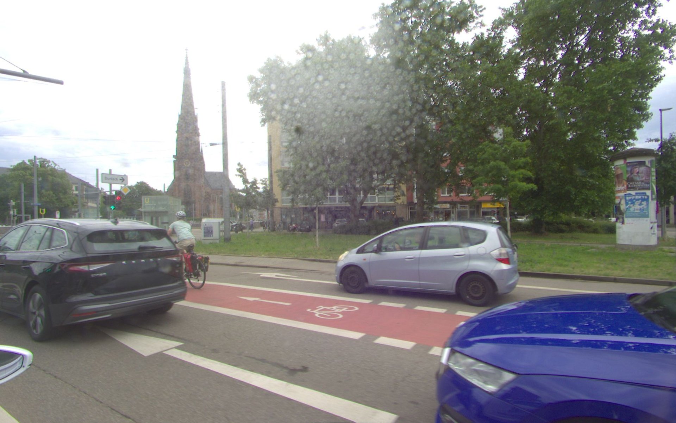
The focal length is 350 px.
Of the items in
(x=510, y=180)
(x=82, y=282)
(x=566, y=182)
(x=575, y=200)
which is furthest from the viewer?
(x=566, y=182)

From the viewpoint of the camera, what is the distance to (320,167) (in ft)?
61.1

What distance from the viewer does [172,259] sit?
519 centimetres

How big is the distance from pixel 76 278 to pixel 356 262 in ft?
15.6

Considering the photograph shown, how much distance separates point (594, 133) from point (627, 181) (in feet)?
24.8

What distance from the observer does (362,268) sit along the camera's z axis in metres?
7.26

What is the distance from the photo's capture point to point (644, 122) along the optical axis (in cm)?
2213

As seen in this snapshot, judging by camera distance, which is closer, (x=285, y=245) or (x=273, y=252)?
(x=273, y=252)

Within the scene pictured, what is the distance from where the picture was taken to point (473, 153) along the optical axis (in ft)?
71.3

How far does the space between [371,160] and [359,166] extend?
3.85 meters

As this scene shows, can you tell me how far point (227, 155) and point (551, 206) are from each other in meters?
22.3

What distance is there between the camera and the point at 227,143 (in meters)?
22.7

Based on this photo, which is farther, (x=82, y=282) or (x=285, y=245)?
(x=285, y=245)

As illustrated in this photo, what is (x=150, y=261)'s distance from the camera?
4915mm

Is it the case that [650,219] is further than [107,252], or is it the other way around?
[650,219]

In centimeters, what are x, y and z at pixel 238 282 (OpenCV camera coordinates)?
(-263, 163, 915)

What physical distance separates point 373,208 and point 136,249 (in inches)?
1844

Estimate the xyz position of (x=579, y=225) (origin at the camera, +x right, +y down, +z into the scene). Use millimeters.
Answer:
(20224, 641, 28959)

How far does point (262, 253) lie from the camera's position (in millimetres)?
16487

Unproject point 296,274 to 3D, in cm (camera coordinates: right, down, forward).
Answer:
(-124, 163, 1032)

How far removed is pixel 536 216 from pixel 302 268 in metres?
19.3

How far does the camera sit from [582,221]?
1149 inches

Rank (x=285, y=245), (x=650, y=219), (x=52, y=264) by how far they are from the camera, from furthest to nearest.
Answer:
(x=285, y=245), (x=650, y=219), (x=52, y=264)
